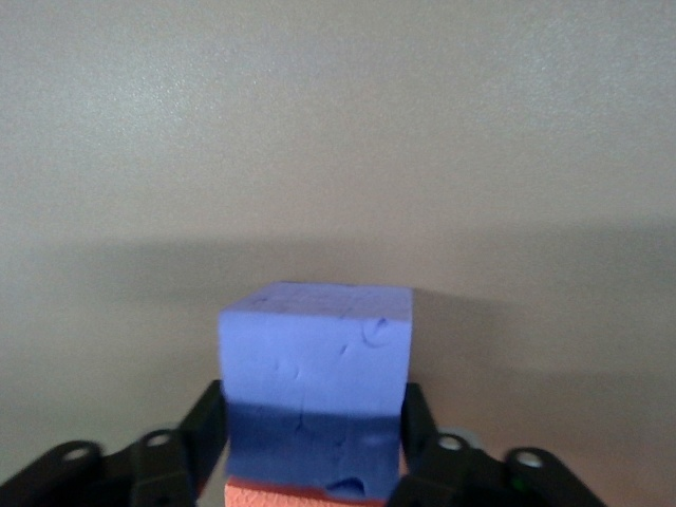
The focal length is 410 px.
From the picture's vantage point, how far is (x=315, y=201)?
0.581 feet

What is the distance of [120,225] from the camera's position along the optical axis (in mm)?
195

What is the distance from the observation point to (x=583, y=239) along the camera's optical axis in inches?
6.39

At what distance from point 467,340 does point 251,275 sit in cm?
10.1

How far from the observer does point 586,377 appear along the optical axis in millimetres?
174

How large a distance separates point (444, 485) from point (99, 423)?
209 mm

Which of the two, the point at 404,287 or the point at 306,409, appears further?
the point at 404,287

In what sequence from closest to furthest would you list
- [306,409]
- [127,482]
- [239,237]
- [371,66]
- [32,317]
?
1. [127,482]
2. [306,409]
3. [371,66]
4. [239,237]
5. [32,317]

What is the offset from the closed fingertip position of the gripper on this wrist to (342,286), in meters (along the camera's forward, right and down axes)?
(0.014, 0.011, -0.050)

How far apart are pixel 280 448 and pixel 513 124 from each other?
148 millimetres

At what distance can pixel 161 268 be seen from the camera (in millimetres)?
196

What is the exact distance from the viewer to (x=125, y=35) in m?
0.176

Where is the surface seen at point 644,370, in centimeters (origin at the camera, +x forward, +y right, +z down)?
(16.9, 12.7, 4.7)

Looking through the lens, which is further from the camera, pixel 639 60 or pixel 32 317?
pixel 32 317

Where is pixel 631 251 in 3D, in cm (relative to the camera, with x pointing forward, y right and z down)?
(16.0, 11.5, -0.2)

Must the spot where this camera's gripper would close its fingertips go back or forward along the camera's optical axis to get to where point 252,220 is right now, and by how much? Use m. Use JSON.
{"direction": "forward", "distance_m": 0.019}

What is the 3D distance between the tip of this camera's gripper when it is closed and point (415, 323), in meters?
0.057

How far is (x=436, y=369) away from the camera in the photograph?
0.184m

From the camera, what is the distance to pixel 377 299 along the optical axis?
0.158m

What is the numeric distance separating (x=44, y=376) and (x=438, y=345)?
211 mm

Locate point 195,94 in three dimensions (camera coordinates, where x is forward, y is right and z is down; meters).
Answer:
(0.176, -0.063, -0.071)

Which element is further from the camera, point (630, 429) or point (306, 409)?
point (630, 429)

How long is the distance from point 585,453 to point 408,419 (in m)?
0.107

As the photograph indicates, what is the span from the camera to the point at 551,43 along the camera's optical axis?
150 millimetres

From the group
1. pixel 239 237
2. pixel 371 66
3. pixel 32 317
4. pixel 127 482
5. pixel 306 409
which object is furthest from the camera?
pixel 32 317

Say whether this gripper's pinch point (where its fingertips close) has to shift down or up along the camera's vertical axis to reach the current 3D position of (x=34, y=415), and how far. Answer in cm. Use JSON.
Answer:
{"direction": "down", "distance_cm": 2.7}

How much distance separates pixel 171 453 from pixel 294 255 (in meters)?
0.097
